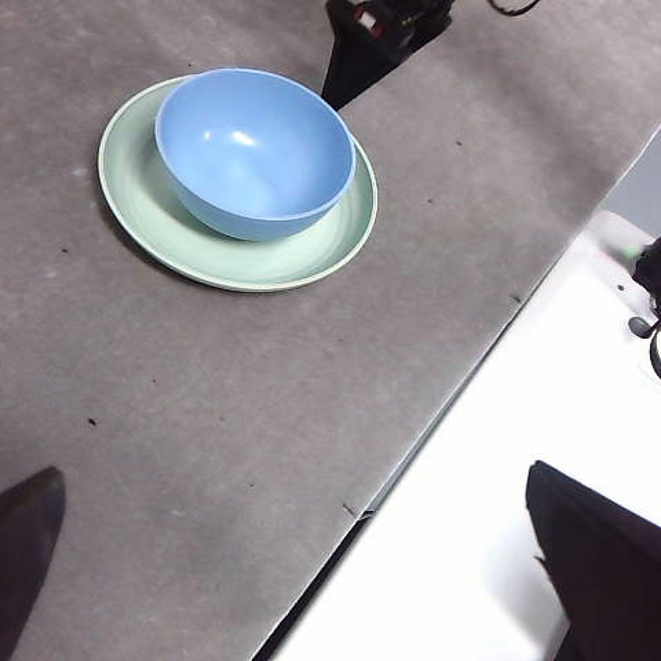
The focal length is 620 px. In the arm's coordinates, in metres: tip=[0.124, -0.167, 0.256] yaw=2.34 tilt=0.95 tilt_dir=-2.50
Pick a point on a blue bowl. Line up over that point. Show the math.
Blue bowl: at (258, 154)
Where the gripper would land: (215, 641)
Error right in the image ≈ 0.007 m
Error up in the image ≈ 0.332 m
Image right, in the arm's axes = (cos(yaw), sin(yaw)) = (cos(2.34), sin(2.34)) = (-0.696, 0.718)
Image up, in the arm's axes = (-sin(yaw), cos(yaw)) = (-0.718, -0.696)
Move = error right × image right + error up × image up = 0.007 × (-0.696, 0.718) + 0.332 × (-0.718, -0.696) = (-0.243, -0.226) m
Target = tip + move = (0.124, -0.167) + (-0.243, -0.226) = (-0.119, -0.393) m
Length of the move = √((-0.243)² + (-0.226)²) = 0.332 m
Already lined up (within 0.02 m)? 0.332 ≥ 0.02, so no
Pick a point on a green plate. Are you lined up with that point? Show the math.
Green plate: at (142, 200)
Where the gripper would land: (215, 641)
Error right in the image ≈ -0.072 m
Error up in the image ≈ 0.273 m
Image right, in the arm's axes = (cos(yaw), sin(yaw)) = (cos(2.34), sin(2.34)) = (-0.696, 0.718)
Image up, in the arm's axes = (-sin(yaw), cos(yaw)) = (-0.718, -0.696)
Move = error right × image right + error up × image up = -0.072 × (-0.696, 0.718) + 0.273 × (-0.718, -0.696) = (-0.146, -0.242) m
Target = tip + move = (0.124, -0.167) + (-0.146, -0.242) = (-0.022, -0.409) m
Length of the move = √((-0.146)² + (-0.242)²) = 0.283 m
Lined up (within 0.02 m)? 0.283 ≥ 0.02, so no
